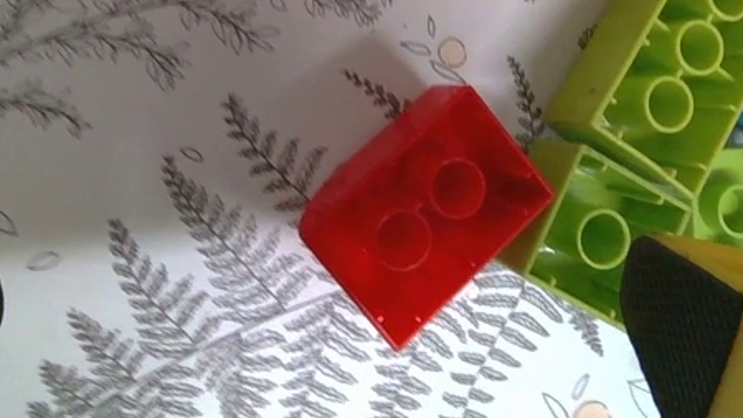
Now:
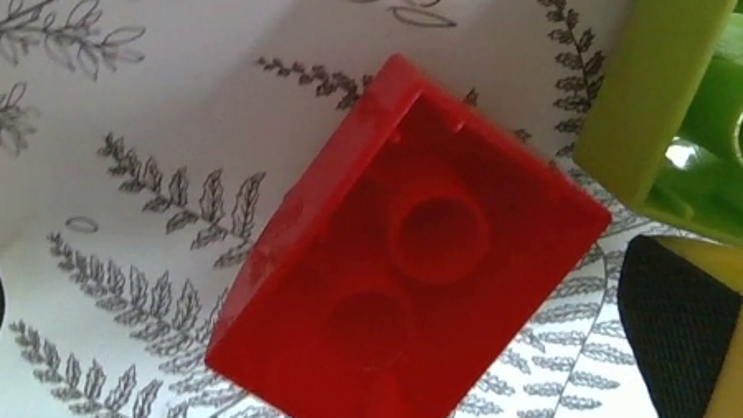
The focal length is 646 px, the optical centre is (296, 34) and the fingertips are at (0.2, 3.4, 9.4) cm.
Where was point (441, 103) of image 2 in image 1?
[478, 100]
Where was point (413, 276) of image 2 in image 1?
[436, 210]
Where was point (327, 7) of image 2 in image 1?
[394, 49]
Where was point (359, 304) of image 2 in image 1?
[399, 222]
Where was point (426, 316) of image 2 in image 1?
[438, 239]
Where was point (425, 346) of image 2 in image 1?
[434, 259]
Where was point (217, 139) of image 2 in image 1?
[301, 117]
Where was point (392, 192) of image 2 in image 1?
[435, 153]
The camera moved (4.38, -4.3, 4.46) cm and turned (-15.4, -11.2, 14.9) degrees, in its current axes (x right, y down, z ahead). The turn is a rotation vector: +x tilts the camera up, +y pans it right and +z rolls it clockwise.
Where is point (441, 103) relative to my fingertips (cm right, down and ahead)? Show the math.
In image 1: (478, 100)
Lens distortion: small
Corrected for the turn = (478, 100) rotated by (15.4, 11.2, -14.9) degrees = (617, -147)
Shift in y = -147 - 103 = -250 px
Pixels from centre = -147 - 34 = -181 px
Depth = (focal length × move down - pixels from centre × move ahead) / shift = (646 × (-4.3) - (-181) × 4.46) / (-250) = (-2777.8 - (-807.26)) / (-250) = -1970.54 / (-250) = 7.9 cm
Right of the camera = (x - centre x) × depth / focal length = (441 - 296) × 7.9 / 646 = 1.8 cm
Down from the camera = (y - centre y) × depth / focal length = (103 - 34) × 7.9 / 646 = 0.8 cm
From the fingertips = (right, down, depth) - fingertips = (1.8, 0.8, 7.9) - (0.2, 3.4, 9.4) = (1.6, -2.6, -1.5) cm
Between the fingers? no
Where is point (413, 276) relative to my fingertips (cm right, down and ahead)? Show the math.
In image 1: (436, 210)
Lens distortion: small
Corrected for the turn = (436, 210) rotated by (15.4, 11.2, -14.9) degrees = (589, -21)
Shift in y = -21 - 276 = -297 px
Pixels from centre = -21 - 34 = -55 px
Depth = (focal length × move down - pixels from centre × move ahead) / shift = (646 × (-4.3) - (-55) × 4.46) / (-297) = (-2777.8 - (-245.3)) / (-297) = -2532.5 / (-297) = 8.5 cm
Right of the camera = (x - centre x) × depth / focal length = (413 - 296) × 8.5 / 646 = 1.5 cm
Down from the camera = (y - centre y) × depth / focal length = (276 - 34) × 8.5 / 646 = 3.2 cm
From the fingertips = (right, down, depth) - fingertips = (1.5, 3.2, 8.5) - (0.2, 3.4, 9.4) = (1.3, -0.2, -0.9) cm
Between the fingers? yes
